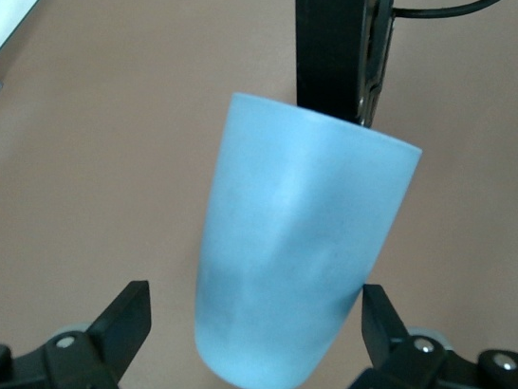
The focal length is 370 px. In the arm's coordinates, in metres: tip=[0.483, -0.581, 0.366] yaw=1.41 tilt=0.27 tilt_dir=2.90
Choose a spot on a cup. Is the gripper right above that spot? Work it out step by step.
Cup: pixel (300, 238)
Going straight down, the gripper lands at: (255, 305)
Error right in the picture ≈ 0.018 m
Error up in the picture ≈ 0.030 m
Picture right, in the arm's axes = (cos(yaw), sin(yaw)) = (cos(1.41), sin(1.41)) = (0.160, 0.987)
Picture up, in the arm's axes = (-sin(yaw), cos(yaw)) = (-0.987, 0.160)
Move = error right × picture right + error up × picture up = 0.018 × (0.160, 0.987) + 0.030 × (-0.987, 0.160) = (-0.027, 0.023) m
New position = tip + move = (0.483, -0.581) + (-0.027, 0.023) = (0.456, -0.558) m
Distance to move = √((-0.027)² + 0.023²) = 0.035 m
Lined up (within 0.02 m)? 0.035 ≥ 0.02, so no
